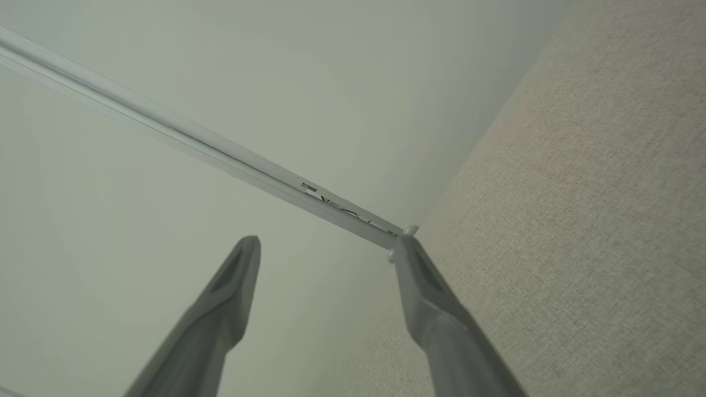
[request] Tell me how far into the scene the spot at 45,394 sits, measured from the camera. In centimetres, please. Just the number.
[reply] 91.5
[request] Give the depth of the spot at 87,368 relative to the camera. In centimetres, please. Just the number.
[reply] 88.9
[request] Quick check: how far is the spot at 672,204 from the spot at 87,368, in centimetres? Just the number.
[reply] 129.1
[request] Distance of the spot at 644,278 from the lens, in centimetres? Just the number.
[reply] 18.0
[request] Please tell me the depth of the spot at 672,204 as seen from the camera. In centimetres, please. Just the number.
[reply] 18.8
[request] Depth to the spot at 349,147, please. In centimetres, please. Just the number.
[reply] 72.4
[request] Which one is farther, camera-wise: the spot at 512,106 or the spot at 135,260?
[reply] spot at 135,260
